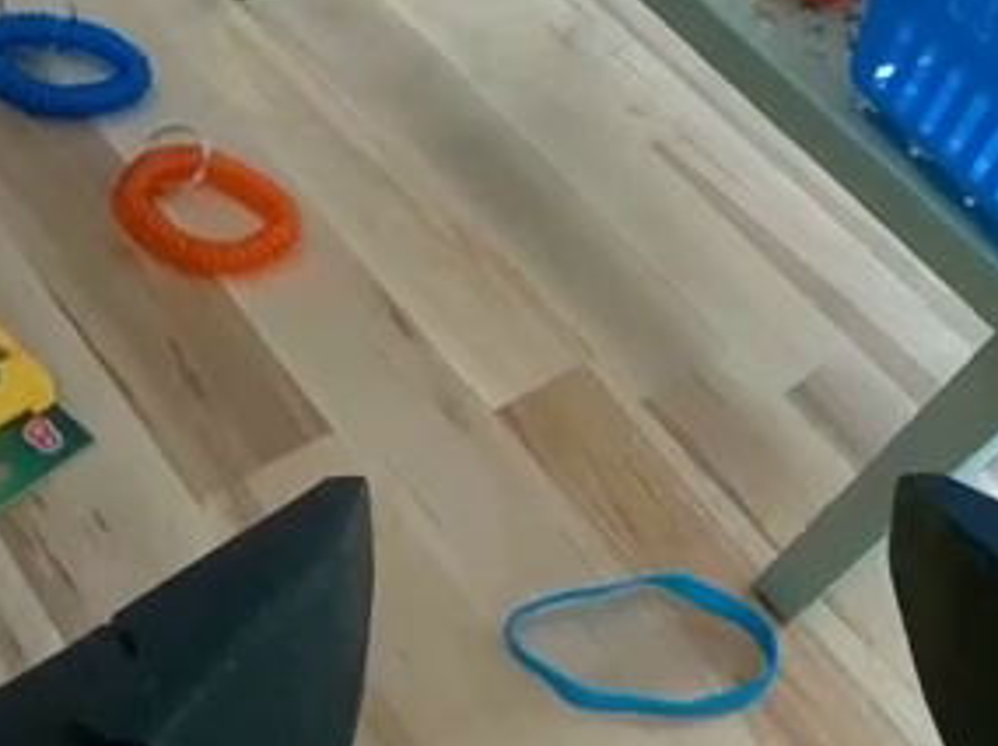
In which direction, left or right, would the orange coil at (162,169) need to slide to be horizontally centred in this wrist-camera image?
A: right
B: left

A: right

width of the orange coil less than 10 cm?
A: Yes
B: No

A: Yes

